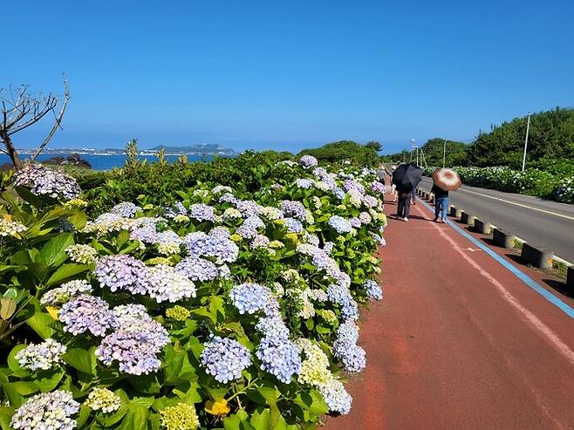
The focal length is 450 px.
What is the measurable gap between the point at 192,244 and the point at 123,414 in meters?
1.05

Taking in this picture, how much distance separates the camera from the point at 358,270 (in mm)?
4633

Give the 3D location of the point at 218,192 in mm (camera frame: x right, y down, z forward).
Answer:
(-637, -211, 4223)

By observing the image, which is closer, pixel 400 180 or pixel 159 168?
pixel 159 168

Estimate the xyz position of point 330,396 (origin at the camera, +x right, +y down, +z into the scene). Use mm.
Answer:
(238, 1001, 2504)

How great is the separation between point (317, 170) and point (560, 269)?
176 inches

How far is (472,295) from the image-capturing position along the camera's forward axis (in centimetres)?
603

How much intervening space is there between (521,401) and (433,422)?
32.6 inches

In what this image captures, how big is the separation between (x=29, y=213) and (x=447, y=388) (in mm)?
3276

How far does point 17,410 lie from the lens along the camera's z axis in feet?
4.15

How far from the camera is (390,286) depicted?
6.31m

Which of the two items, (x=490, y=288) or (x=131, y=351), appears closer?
(x=131, y=351)

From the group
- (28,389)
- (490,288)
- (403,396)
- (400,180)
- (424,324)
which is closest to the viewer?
(28,389)

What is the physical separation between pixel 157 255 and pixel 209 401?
96cm

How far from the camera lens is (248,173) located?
5.90 metres

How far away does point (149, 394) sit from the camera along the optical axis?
1626 millimetres

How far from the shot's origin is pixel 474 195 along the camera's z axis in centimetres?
2680

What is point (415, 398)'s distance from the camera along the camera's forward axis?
139 inches

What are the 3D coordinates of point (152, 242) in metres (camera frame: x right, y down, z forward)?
(-0.73, 0.15, 2.46)

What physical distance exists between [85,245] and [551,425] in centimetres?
333

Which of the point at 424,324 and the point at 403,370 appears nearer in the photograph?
the point at 403,370

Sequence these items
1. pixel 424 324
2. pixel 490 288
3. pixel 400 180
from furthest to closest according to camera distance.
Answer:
pixel 400 180 > pixel 490 288 > pixel 424 324

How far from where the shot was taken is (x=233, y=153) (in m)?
9.59
